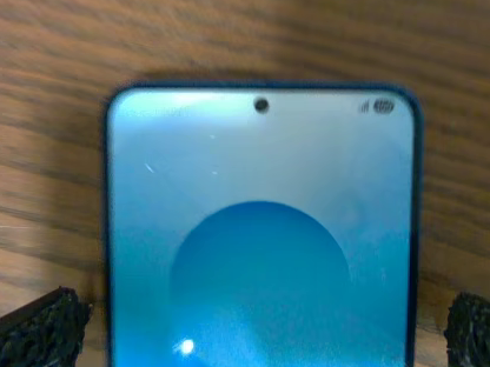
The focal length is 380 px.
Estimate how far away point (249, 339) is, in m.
0.091
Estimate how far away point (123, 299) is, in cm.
9.1
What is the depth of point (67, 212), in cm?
9.8
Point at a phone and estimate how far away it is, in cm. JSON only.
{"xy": [264, 169], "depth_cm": 9.0}
